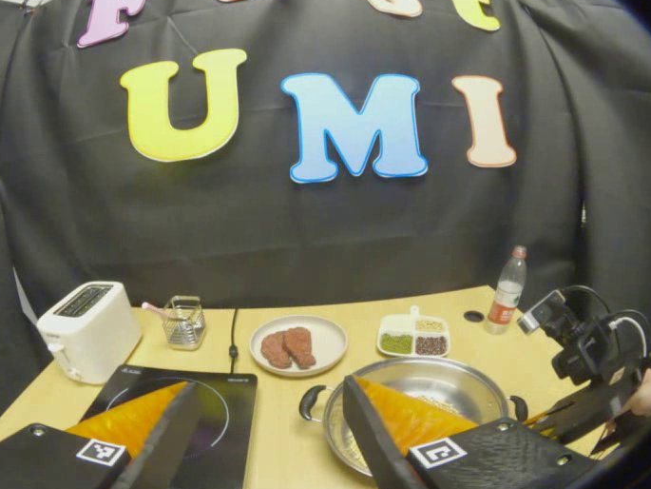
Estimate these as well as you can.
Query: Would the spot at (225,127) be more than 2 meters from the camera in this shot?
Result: no
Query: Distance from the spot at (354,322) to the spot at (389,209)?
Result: 0.361 meters
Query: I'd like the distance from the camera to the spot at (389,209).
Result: 0.840 meters
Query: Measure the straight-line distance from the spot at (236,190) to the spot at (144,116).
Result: 0.359 meters
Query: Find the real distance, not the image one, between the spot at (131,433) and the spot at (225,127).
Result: 0.771 meters
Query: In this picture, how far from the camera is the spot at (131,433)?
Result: 0.079 meters
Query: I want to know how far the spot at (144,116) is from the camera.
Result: 0.648 meters
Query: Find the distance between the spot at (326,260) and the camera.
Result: 0.860 meters
